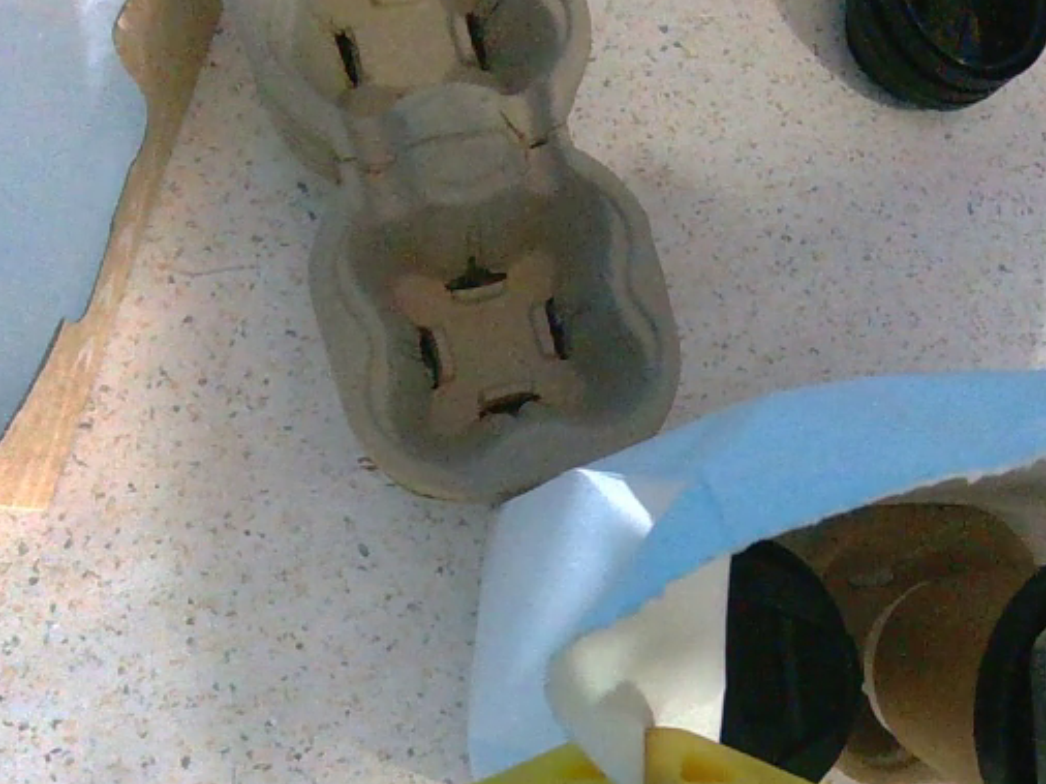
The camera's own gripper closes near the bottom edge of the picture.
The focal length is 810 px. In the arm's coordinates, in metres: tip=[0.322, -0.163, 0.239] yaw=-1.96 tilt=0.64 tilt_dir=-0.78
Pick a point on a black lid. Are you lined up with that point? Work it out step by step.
Black lid: pixel (790, 656)
Spot straight below the gripper: (487, 633)
Error right in the image ≈ 0.077 m
Error up in the image ≈ 0.000 m
Image right, in the arm's axes = (cos(yaw), sin(yaw)) = (cos(-1.96), sin(-1.96)) = (-0.379, -0.925)
Image up, in the arm's axes = (-sin(yaw), cos(yaw)) = (0.925, -0.379)
Move = error right × image right + error up × image up = 0.077 × (-0.379, -0.925) + 0.000 × (0.925, -0.379) = (-0.029, -0.071) m
Target = tip + move = (0.322, -0.163) + (-0.029, -0.071) = (0.293, -0.234) m
Length of the move = √((-0.029)² + (-0.071)²) = 0.077 m
Lined up (within 0.02 m)? 0.077 ≥ 0.02, so no
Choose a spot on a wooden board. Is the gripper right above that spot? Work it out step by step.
Wooden board: pixel (166, 25)
Spot straight below the gripper: (487, 633)
Error right in the image ≈ -0.114 m
Error up in the image ≈ 0.203 m
Image right, in the arm's axes = (cos(yaw), sin(yaw)) = (cos(-1.96), sin(-1.96)) = (-0.379, -0.925)
Image up, in the arm's axes = (-sin(yaw), cos(yaw)) = (0.925, -0.379)
Move = error right × image right + error up × image up = -0.114 × (-0.379, -0.925) + 0.203 × (0.925, -0.379) = (0.231, 0.029) m
Target = tip + move = (0.322, -0.163) + (0.231, 0.029) = (0.553, -0.134) m
Length of the move = √(0.231² + 0.029²) = 0.233 m
Lined up (within 0.02 m)? 0.233 ≥ 0.02, so no
